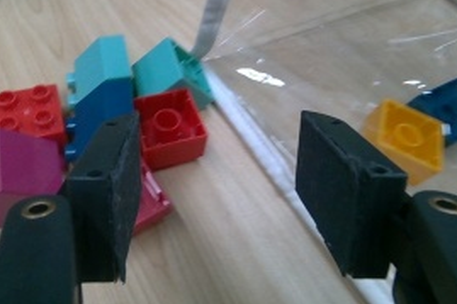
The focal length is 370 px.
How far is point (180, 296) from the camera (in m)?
0.153
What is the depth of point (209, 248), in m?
0.166
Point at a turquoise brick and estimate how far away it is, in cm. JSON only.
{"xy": [169, 70], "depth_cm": 19.2}
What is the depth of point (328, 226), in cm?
8.4
